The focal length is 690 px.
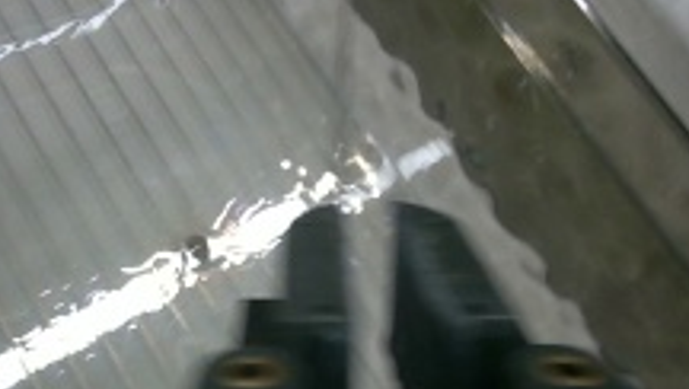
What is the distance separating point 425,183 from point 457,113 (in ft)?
0.109

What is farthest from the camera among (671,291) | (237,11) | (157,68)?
(237,11)

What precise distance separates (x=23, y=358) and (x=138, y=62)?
0.329 ft

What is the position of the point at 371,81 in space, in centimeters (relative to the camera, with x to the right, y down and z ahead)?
(0.9, -3.9, 24.3)

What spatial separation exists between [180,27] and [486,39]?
0.350 ft

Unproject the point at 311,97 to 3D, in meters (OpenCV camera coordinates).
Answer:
(-0.012, -0.034, 0.242)

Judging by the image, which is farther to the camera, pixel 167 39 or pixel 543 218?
pixel 167 39

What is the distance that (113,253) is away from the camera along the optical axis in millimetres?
195

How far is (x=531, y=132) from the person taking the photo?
0.616 feet

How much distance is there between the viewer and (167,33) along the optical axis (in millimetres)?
232

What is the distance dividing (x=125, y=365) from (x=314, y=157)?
0.090 m

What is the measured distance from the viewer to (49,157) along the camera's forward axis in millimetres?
200

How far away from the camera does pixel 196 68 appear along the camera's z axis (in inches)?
9.08

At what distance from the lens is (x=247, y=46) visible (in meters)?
0.242

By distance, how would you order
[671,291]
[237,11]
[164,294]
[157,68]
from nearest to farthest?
1. [671,291]
2. [164,294]
3. [157,68]
4. [237,11]

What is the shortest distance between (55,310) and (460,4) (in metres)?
0.138

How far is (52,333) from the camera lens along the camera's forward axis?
0.180 meters

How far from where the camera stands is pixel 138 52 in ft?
0.739

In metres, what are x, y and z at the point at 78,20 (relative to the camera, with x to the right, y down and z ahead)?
(-0.087, -0.057, 0.223)

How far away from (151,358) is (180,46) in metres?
0.105

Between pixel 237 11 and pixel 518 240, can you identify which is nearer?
pixel 518 240

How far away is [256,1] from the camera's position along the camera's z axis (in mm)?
251

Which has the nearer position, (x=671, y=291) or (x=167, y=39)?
(x=671, y=291)
